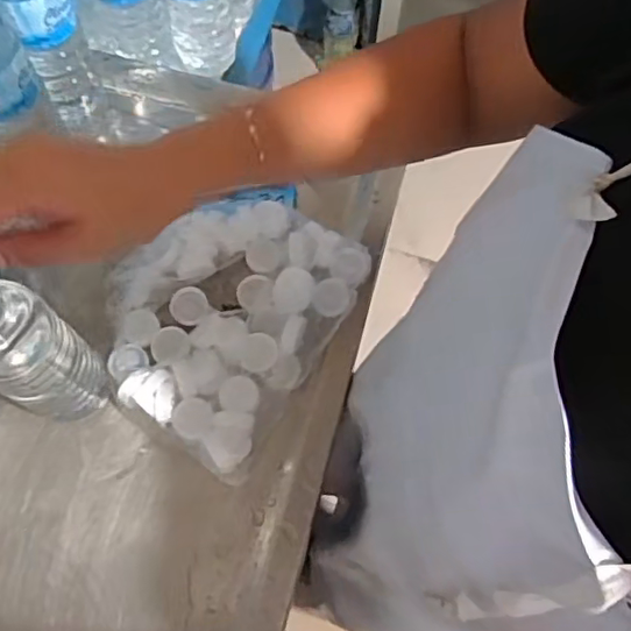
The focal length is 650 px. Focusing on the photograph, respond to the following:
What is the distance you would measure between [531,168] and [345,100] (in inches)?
4.93

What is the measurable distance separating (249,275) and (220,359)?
0.084 metres

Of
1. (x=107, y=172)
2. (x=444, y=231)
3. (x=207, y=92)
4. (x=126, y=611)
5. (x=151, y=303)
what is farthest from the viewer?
(x=444, y=231)

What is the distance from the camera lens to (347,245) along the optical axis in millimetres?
554

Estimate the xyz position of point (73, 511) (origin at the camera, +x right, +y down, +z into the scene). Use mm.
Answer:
(-185, 150, 498)

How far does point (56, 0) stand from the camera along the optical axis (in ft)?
1.599

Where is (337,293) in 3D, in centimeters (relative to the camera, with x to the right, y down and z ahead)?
(1.8, -1.8, 54.5)

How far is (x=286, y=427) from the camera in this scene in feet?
1.699

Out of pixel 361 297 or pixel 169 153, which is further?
pixel 361 297

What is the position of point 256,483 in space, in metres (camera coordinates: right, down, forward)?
(-0.046, 0.130, 0.505)

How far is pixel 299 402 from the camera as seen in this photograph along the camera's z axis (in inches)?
20.67

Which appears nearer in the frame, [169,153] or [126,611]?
[169,153]

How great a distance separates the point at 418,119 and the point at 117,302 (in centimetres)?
29.0

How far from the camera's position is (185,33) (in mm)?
658

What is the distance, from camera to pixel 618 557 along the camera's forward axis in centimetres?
21.8

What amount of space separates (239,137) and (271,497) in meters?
0.275

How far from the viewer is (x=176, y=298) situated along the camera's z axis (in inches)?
21.51

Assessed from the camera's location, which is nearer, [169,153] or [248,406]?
[169,153]

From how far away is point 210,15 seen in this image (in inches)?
25.78

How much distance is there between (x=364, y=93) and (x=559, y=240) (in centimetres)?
17.6

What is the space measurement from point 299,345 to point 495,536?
281 millimetres

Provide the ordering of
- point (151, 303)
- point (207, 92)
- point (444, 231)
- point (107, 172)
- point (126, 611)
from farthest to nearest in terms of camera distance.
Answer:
point (444, 231) → point (207, 92) → point (151, 303) → point (126, 611) → point (107, 172)

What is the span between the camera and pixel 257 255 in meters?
0.554
